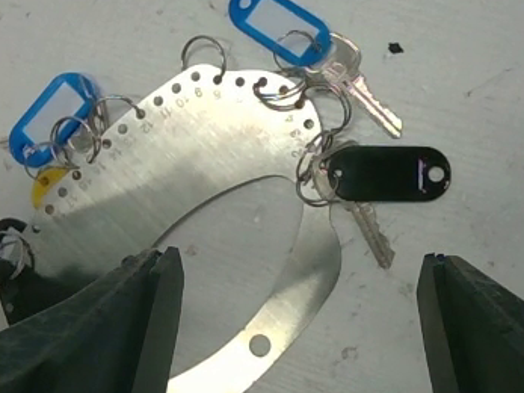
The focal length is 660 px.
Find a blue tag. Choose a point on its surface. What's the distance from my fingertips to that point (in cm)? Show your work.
Where the fingertips would meet: at (297, 262), depth ≈ 14.9 cm
Blue tag: at (265, 15), depth ≈ 28.2 cm
Forward = object depth − fingertip depth = 28.2 − 14.9 = 13.3 cm
Right of the fingertips ≈ -1.7 cm
Down from the fingertips ≈ -8.9 cm
Straight-line distance = √(forward² + right² + down²) = √(13.3² + (-1.7)² + (-8.9)²) = 16.1 cm
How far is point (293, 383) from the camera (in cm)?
26.5
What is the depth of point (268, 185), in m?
0.28
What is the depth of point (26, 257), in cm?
28.8
